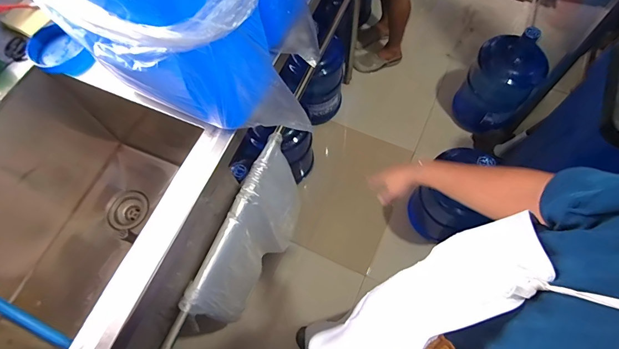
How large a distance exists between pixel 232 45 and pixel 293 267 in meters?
1.034

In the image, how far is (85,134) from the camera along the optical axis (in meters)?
1.000

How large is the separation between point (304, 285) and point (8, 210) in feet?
3.076

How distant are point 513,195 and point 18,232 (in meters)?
1.112

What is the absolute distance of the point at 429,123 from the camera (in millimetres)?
1541

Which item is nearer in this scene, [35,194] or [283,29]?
[283,29]

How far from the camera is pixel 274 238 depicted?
43.74 inches

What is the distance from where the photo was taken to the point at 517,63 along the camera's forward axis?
1262 millimetres

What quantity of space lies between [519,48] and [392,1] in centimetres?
52.4

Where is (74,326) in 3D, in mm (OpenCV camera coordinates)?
(-608, 392, 902)

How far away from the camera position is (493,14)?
6.203 ft

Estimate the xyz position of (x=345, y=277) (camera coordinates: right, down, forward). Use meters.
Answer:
(0.137, 0.392, 1.338)

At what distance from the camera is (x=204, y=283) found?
0.834 m

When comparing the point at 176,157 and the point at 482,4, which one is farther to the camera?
the point at 482,4

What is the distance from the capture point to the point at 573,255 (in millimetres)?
243

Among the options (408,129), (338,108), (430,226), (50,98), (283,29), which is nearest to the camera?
(283,29)

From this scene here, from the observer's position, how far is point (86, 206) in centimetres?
98.3

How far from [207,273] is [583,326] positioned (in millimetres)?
770

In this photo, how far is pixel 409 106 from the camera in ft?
5.760

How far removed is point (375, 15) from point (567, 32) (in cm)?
95.8

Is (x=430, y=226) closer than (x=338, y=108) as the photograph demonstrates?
Yes

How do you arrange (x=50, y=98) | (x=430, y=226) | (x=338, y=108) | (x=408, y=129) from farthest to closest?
(x=408, y=129), (x=338, y=108), (x=430, y=226), (x=50, y=98)

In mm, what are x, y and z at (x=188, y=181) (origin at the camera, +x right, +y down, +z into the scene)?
(-278, 16, 801)
